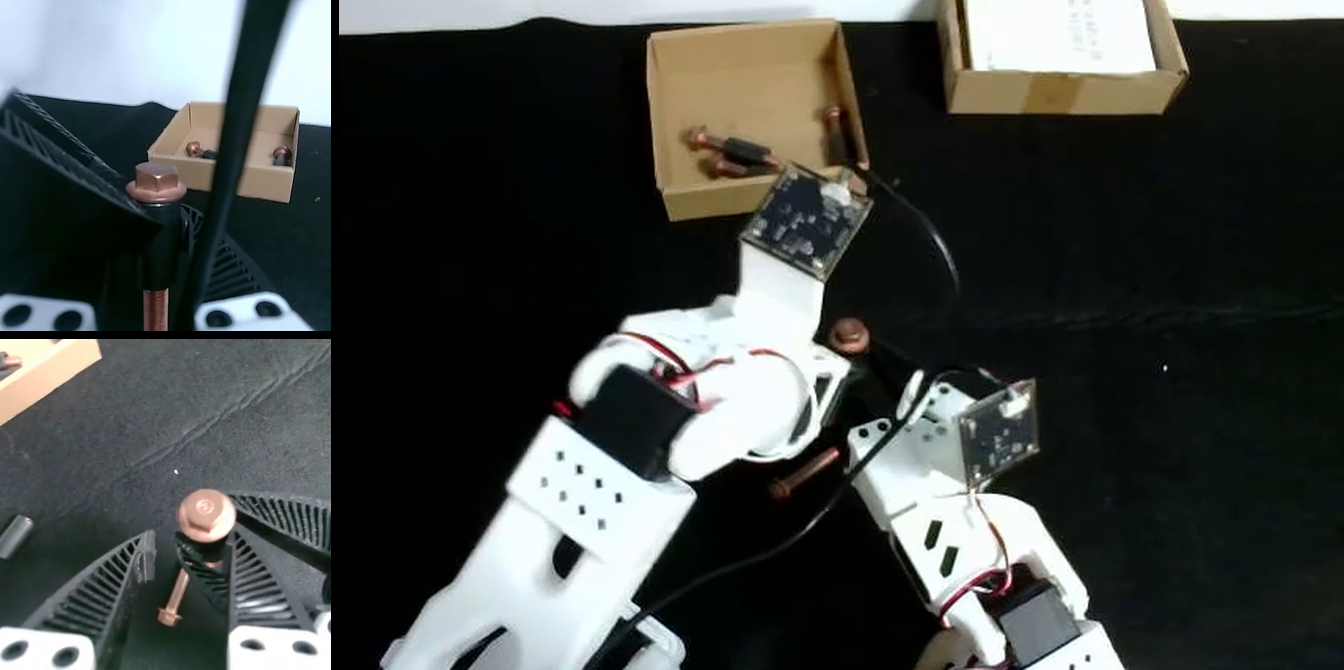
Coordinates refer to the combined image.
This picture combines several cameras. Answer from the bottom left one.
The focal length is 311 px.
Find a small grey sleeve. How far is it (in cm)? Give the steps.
Location: (12, 536)
Endpoints: (4, 530), (21, 543)
Apparent size = √((21 − 4)² + (543 − 530)²) = 21 px
Real size ≈ 1.7 cm
Depth = focal length × real size / apparent size = 311 × 1.7 / 21 = 25.2 cm
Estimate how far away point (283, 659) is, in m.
0.07
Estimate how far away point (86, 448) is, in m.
0.28
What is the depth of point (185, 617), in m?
0.26
